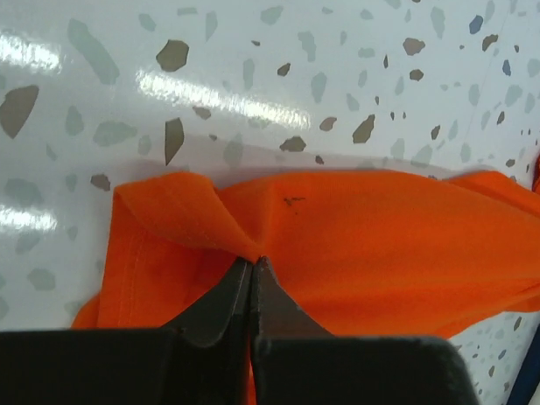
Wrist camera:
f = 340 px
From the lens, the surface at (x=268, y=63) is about 20.7 centimetres away.
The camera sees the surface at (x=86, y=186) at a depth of 18.5 centimetres.
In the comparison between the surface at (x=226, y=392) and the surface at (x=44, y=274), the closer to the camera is the surface at (x=226, y=392).
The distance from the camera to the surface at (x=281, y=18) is 20.2 centimetres.
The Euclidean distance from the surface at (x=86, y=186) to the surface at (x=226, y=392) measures 16.2 centimetres.
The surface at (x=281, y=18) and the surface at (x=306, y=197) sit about 11.0 centimetres from each other.
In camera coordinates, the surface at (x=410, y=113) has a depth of 26.2 centimetres.
